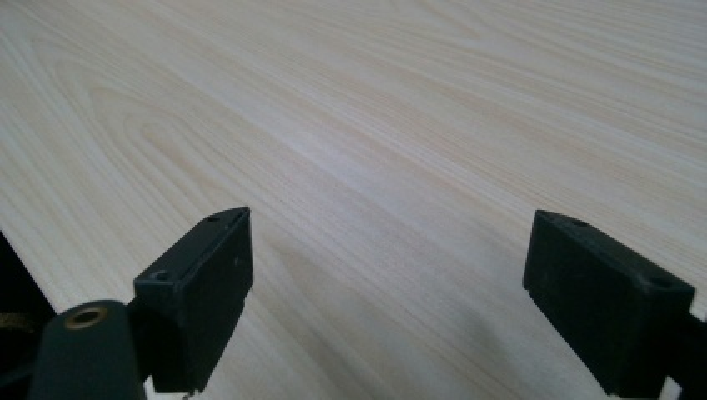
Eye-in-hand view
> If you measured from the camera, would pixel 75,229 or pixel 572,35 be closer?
pixel 75,229
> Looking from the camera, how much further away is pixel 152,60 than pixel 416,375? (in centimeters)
10.6
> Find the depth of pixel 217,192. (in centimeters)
15.5
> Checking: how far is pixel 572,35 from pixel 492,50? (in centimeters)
5.0
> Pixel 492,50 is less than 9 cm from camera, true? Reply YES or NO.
NO
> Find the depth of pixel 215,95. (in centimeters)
19.3
